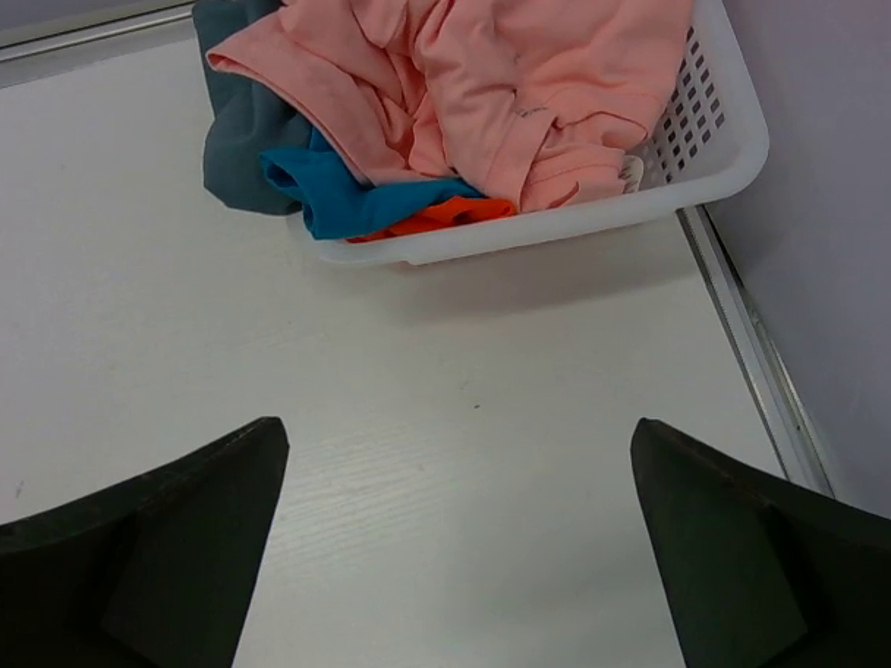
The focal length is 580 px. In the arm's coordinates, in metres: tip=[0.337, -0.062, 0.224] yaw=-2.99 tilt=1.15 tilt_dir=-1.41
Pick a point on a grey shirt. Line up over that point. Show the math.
Grey shirt: at (235, 147)
Going straight down, the gripper lands at: (477, 487)
Gap right in the picture: about -0.113 m
Gap up in the picture: about 0.154 m
Picture right, in the arm's axes = (cos(yaw), sin(yaw)) = (cos(-2.99), sin(-2.99)) = (-0.989, -0.151)
Picture up, in the arm's axes = (-sin(yaw), cos(yaw)) = (0.151, -0.989)
Move = gap right * picture right + gap up * picture up = -0.113 * (-0.989, -0.151) + 0.154 * (0.151, -0.989) = (0.135, -0.135) m
Target = tip + move = (0.337, -0.062) + (0.135, -0.135) = (0.472, -0.197) m
Distance to move = sqrt(0.135^2 + (-0.135)^2) = 0.191 m
Already lined up (within 0.02 m)? 0.191 >= 0.02, so no
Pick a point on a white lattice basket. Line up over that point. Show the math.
White lattice basket: at (726, 147)
Going straight down, the gripper lands at: (477, 487)
Gap right in the picture: about 0.148 m
Gap up in the picture: about 0.184 m
Picture right, in the arm's axes = (cos(yaw), sin(yaw)) = (cos(-2.99), sin(-2.99)) = (-0.989, -0.151)
Picture up, in the arm's axes = (-sin(yaw), cos(yaw)) = (0.151, -0.989)
Move = gap right * picture right + gap up * picture up = 0.148 * (-0.989, -0.151) + 0.184 * (0.151, -0.989) = (-0.119, -0.204) m
Target = tip + move = (0.337, -0.062) + (-0.119, -0.204) = (0.218, -0.266) m
Distance to move = sqrt((-0.119)^2 + (-0.204)^2) = 0.236 m
Already lined up (within 0.02 m)? 0.236 >= 0.02, so no
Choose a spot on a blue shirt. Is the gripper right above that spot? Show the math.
Blue shirt: at (352, 198)
Going straight down, the gripper lands at: (477, 487)
Gap right in the picture: about -0.059 m
Gap up in the picture: about 0.136 m
Picture right, in the arm's axes = (cos(yaw), sin(yaw)) = (cos(-2.99), sin(-2.99)) = (-0.989, -0.151)
Picture up, in the arm's axes = (-sin(yaw), cos(yaw)) = (0.151, -0.989)
Move = gap right * picture right + gap up * picture up = -0.059 * (-0.989, -0.151) + 0.136 * (0.151, -0.989) = (0.079, -0.126) m
Target = tip + move = (0.337, -0.062) + (0.079, -0.126) = (0.416, -0.188) m
Distance to move = sqrt(0.079^2 + (-0.126)^2) = 0.149 m
Lined up (within 0.02 m)? 0.149 >= 0.02, so no
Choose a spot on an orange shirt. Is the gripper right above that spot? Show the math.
Orange shirt: at (447, 217)
Going straight down, the gripper lands at: (477, 487)
Gap right in the picture: about -0.012 m
Gap up in the picture: about 0.136 m
Picture right, in the arm's axes = (cos(yaw), sin(yaw)) = (cos(-2.99), sin(-2.99)) = (-0.989, -0.151)
Picture up, in the arm's axes = (-sin(yaw), cos(yaw)) = (0.151, -0.989)
Move = gap right * picture right + gap up * picture up = -0.012 * (-0.989, -0.151) + 0.136 * (0.151, -0.989) = (0.032, -0.133) m
Target = tip + move = (0.337, -0.062) + (0.032, -0.133) = (0.369, -0.195) m
Distance to move = sqrt(0.032^2 + (-0.133)^2) = 0.137 m
Lined up (within 0.02 m)? 0.137 >= 0.02, so no
